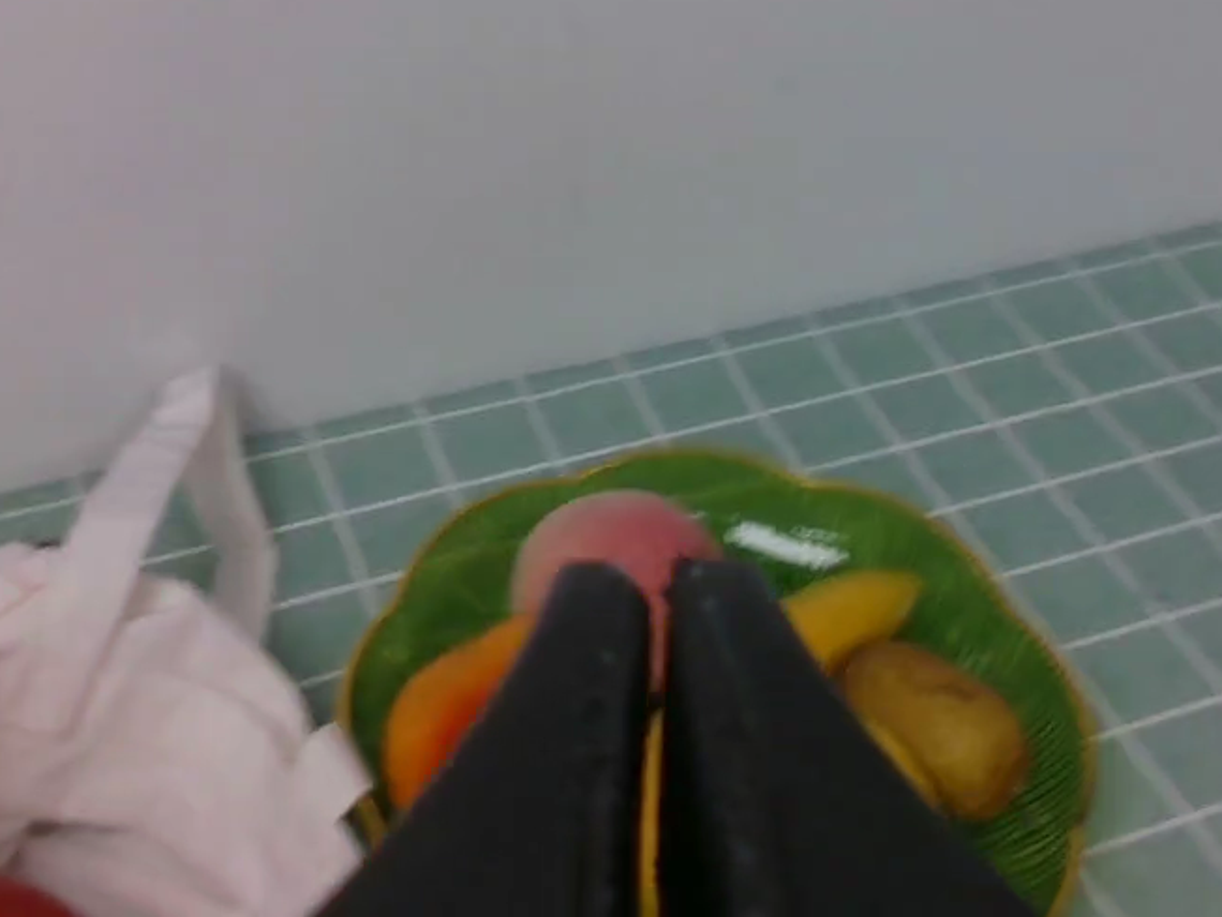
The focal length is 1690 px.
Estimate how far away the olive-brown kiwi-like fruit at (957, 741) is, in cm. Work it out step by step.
Real size ~ 6.7 cm
Edge pixels: (874, 644), (1009, 802)
Size in pixels = sqrt((1009 - 874)**2 + (802 - 644)**2) = 208 px
Distance = focal length * real size / size in pixels = 1690 * 6.7 / 208 = 54.4 cm
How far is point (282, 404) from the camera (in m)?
0.72
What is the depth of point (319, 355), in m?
0.71
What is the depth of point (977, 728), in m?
0.56
